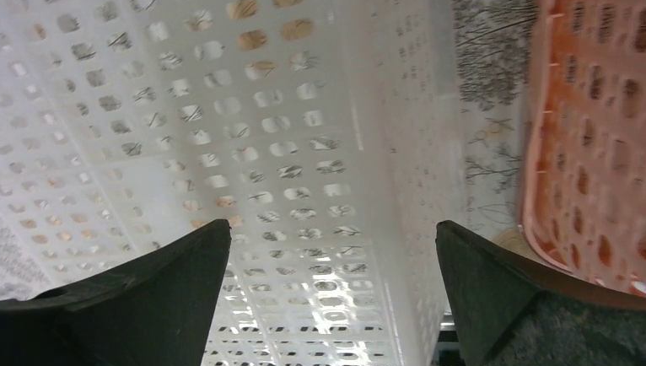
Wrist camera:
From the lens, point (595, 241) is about 15.6 cm away.
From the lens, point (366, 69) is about 21.2 cm away.
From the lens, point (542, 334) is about 7.3 cm away.
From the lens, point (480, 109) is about 20.9 cm away.
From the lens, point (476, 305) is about 10.8 cm away.
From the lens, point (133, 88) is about 25.0 cm away.
